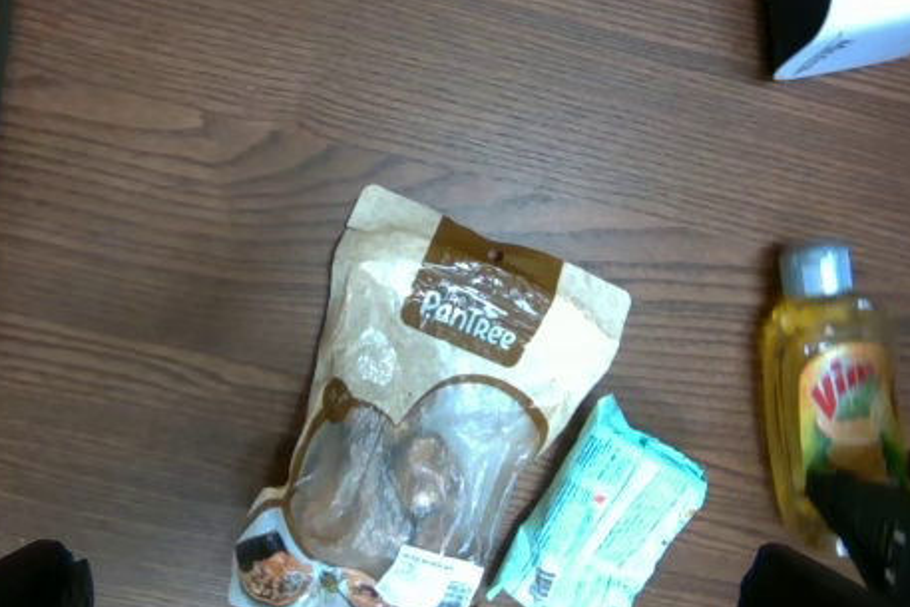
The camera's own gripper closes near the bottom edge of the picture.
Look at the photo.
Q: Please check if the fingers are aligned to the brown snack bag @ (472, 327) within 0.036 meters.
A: no
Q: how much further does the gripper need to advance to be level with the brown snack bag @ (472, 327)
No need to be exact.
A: around 0.24 meters
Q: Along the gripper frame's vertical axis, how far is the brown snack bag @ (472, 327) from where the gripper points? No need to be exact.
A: 0.06 meters down
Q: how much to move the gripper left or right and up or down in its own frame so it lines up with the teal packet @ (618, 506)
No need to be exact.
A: 0.12 meters to the right, 0.15 meters down
